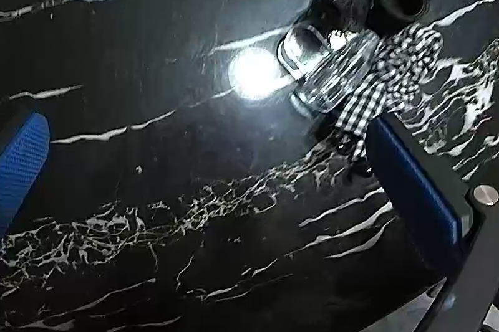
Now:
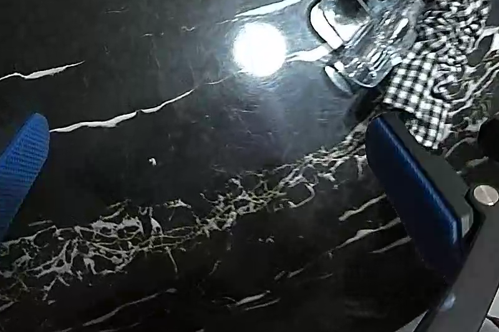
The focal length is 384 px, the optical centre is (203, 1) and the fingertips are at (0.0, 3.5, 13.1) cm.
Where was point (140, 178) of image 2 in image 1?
[128, 183]
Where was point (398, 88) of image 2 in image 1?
[349, 114]
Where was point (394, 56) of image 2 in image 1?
[347, 87]
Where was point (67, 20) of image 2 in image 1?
[69, 50]
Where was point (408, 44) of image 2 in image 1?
[361, 76]
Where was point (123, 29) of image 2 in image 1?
[117, 59]
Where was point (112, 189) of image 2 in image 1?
[104, 192]
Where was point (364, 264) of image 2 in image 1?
[325, 266]
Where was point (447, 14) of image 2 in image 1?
[398, 50]
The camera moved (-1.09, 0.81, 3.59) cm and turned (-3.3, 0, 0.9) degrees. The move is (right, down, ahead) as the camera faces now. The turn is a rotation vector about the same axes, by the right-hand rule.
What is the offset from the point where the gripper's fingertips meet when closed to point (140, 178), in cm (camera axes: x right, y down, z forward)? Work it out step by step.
Match in image 1: (128, 183)
Lens distortion: too large to triangulate
Depth by eye ≈ 16.5 cm
Right of the camera ≈ -3.0 cm
Down from the camera ≈ 8.3 cm
Offset = (right, down, depth) − fingertips = (-3.0, 8.3, 16.5) − (0.0, 3.5, 13.1) = (-3.0, 4.8, 3.4) cm
Between the fingers? no
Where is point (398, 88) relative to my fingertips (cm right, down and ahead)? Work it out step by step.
Match in image 1: (349, 114)
Lens distortion: too large to triangulate
Depth by eye ≈ 16.1 cm
Right of the camera ≈ 9.2 cm
Down from the camera ≈ 4.1 cm
Offset = (right, down, depth) − fingertips = (9.2, 4.1, 16.1) − (0.0, 3.5, 13.1) = (9.2, 0.6, 3.0) cm
Between the fingers? no
